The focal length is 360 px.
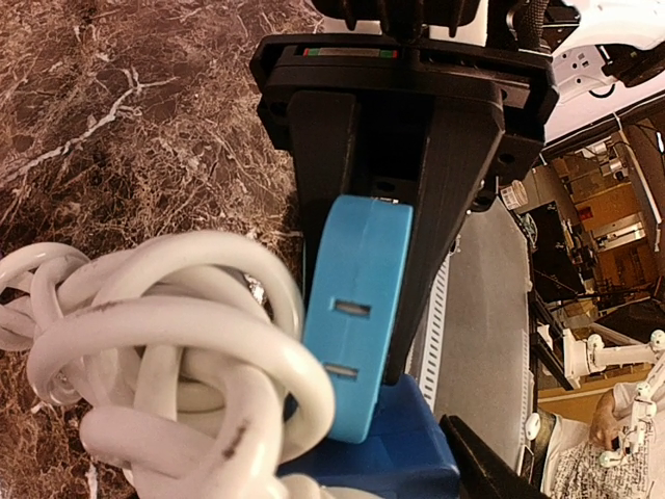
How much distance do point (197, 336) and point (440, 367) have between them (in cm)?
43.6

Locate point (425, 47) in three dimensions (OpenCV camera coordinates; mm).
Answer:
(31, -62, 93)

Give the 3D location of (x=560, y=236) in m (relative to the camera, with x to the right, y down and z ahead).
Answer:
(2.335, -0.143, 2.983)

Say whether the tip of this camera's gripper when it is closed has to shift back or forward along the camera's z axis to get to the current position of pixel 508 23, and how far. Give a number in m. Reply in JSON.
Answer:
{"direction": "forward", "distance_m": 0.048}

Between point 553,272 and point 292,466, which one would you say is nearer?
point 292,466

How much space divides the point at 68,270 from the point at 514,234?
93.6cm

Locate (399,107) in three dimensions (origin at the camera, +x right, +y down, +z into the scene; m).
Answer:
(0.022, -0.041, 0.094)

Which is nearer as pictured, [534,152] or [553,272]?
[534,152]

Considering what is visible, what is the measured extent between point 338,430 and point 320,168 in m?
0.064

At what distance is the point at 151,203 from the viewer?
0.249 m

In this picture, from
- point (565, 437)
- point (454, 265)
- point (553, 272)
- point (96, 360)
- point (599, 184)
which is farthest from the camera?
point (599, 184)

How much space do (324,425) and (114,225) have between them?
228 millimetres

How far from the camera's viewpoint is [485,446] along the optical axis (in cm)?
7.1

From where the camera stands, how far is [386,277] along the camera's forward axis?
0.228 ft

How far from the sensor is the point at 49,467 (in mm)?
145

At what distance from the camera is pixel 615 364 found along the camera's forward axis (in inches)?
29.57

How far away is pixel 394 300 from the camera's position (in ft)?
0.224

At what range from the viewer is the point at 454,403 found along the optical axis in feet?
1.416

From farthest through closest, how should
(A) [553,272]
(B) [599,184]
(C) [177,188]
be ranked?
(B) [599,184], (A) [553,272], (C) [177,188]

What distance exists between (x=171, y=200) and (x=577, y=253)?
13.809 ft

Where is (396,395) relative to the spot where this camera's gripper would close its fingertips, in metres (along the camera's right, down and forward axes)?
(0.018, -0.014, 0.000)

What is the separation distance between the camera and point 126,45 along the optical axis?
264mm

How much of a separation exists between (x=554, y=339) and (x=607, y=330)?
1.842m

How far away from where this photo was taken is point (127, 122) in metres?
0.250

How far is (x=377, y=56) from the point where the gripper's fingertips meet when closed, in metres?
0.113

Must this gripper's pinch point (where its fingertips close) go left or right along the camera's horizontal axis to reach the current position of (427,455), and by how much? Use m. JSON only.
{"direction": "right", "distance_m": 0.020}

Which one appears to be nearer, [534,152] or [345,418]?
[345,418]
